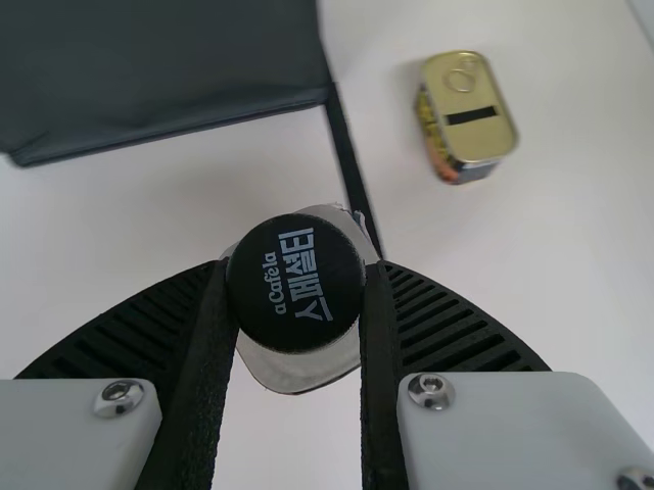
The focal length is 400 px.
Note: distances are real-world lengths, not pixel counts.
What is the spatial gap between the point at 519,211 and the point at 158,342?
0.325 m

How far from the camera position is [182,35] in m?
0.273

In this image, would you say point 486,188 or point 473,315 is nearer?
point 473,315

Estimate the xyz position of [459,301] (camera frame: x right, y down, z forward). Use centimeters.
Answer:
(3.1, 1.4, 9.6)

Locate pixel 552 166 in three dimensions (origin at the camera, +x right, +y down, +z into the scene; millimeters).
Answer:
(196, -68, 348)

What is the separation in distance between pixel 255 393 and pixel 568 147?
0.337 metres

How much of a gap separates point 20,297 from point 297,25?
31.1cm

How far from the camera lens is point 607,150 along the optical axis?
0.351 m

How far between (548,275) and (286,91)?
267mm

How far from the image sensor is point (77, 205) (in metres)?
0.349

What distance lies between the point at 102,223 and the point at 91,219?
1.1 cm

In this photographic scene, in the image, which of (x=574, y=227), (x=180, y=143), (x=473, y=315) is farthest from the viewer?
(x=180, y=143)

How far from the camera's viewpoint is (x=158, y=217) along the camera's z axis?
1.128 ft

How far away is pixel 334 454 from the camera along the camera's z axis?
0.290 meters

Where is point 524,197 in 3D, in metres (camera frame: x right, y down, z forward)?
(0.168, -0.040, 0.341)

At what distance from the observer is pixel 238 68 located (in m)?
0.313

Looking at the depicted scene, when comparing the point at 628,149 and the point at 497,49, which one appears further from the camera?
the point at 497,49

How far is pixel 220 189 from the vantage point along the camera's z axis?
35.0 cm

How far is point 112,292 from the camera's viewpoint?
32.7cm

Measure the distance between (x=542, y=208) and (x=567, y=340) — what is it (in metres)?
0.109

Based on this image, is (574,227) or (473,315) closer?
(473,315)

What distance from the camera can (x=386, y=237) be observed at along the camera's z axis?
334mm

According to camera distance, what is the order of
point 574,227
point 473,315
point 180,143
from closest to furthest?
point 473,315 < point 574,227 < point 180,143
